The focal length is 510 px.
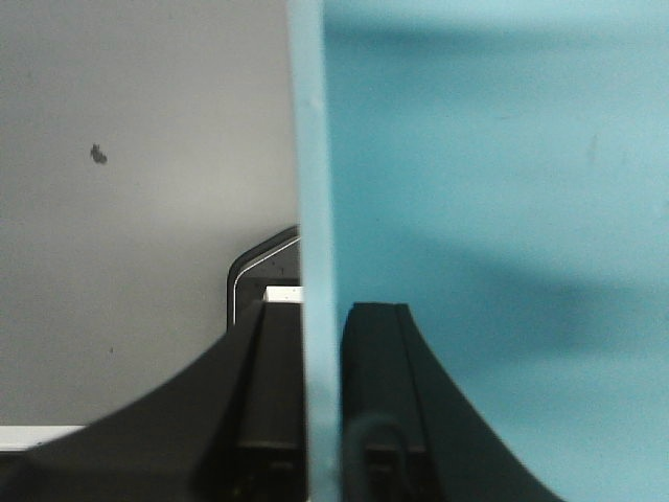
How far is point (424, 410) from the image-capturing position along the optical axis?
0.075 metres

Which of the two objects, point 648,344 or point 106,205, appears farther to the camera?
point 106,205

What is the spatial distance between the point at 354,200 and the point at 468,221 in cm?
3.7

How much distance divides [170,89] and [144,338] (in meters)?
0.461

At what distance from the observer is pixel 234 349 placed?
3.51 inches

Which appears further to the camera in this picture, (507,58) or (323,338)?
(507,58)

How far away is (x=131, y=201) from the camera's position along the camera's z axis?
0.940 m

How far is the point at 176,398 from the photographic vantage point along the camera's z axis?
0.074 meters

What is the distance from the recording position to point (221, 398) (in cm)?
7.3

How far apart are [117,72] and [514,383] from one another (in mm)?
931

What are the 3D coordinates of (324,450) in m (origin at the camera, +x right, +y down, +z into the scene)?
(0.000, 0.033, 0.076)

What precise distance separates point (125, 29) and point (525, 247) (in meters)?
0.937

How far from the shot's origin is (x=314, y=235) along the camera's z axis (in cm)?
8.5

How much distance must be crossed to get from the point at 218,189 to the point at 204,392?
89.8 centimetres

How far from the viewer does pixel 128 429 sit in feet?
0.214

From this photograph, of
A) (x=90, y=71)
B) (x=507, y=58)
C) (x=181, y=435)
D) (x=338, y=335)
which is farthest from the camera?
(x=90, y=71)

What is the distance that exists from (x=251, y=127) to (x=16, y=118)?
41.9 centimetres

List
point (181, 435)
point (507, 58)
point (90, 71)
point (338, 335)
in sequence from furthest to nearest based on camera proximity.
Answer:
point (90, 71) > point (507, 58) > point (338, 335) > point (181, 435)

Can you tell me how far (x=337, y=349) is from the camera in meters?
0.085

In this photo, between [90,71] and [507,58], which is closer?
[507,58]

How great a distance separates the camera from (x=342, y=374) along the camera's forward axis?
0.088 metres

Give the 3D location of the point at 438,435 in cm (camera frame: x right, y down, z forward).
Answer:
(1.6, 2.8, 7.0)

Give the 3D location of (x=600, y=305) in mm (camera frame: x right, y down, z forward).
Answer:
(88, 25, 163)
